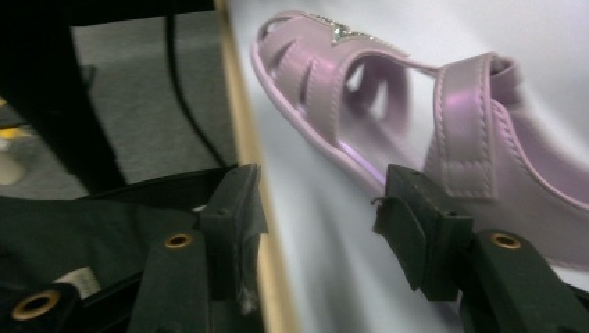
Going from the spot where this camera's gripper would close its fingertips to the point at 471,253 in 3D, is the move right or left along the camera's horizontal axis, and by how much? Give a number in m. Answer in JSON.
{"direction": "right", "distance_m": 0.032}

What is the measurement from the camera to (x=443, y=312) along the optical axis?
115mm

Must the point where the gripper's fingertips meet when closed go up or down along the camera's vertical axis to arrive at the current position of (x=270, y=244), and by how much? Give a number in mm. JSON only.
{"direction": "down", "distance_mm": 31}

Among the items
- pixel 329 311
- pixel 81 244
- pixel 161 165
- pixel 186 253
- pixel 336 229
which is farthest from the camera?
pixel 161 165

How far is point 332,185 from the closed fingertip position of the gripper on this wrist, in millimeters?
50

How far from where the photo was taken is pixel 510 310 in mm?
51

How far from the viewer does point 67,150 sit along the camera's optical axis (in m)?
0.37

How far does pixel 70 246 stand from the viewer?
9.78 inches

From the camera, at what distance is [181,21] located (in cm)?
147.5

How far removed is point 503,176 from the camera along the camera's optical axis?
0.274 ft

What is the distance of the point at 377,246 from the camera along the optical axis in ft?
0.46

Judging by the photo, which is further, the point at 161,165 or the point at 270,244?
the point at 161,165

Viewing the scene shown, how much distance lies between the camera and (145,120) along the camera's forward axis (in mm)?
1112

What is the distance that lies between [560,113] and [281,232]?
187 mm

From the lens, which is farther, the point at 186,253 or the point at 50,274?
the point at 50,274

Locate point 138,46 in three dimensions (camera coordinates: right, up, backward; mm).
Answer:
(-713, 550, -1373)

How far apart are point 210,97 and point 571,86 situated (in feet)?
3.64

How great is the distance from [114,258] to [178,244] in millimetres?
234

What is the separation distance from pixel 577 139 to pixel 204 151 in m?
0.97

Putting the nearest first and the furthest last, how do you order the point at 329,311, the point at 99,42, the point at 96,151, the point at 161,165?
the point at 329,311
the point at 96,151
the point at 161,165
the point at 99,42

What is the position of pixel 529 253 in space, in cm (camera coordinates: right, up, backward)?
(5.0, -1.8, -6.3)

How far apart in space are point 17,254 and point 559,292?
31.8cm

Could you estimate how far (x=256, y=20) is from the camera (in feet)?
0.84

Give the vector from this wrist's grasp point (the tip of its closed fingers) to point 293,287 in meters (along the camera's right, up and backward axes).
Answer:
(-0.009, -0.047, -0.020)

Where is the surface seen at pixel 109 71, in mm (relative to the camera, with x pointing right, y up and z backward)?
(-789, 406, -1280)

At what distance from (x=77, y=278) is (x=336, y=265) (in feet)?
0.69

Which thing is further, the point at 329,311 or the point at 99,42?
the point at 99,42
